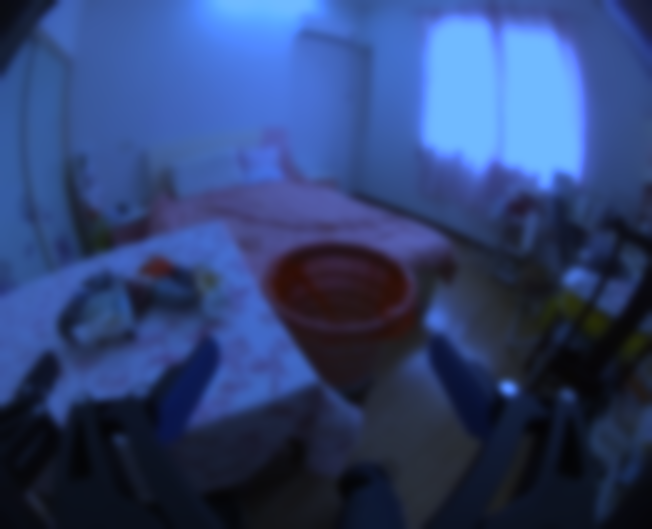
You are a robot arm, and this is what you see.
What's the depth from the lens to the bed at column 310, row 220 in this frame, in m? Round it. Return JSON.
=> {"answer_m": 1.4}
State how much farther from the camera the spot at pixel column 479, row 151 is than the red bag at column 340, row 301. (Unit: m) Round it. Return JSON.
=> {"answer_m": 1.2}
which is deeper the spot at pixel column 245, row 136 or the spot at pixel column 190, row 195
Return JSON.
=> {"answer": "spot at pixel column 245, row 136"}
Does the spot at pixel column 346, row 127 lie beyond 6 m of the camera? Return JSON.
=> {"answer": false}
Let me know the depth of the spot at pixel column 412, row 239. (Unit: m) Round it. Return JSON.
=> {"answer_m": 1.2}
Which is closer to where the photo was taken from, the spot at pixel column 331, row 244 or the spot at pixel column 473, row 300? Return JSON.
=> {"answer": "spot at pixel column 331, row 244"}
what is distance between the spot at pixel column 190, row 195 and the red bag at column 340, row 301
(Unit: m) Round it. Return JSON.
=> {"answer_m": 1.9}
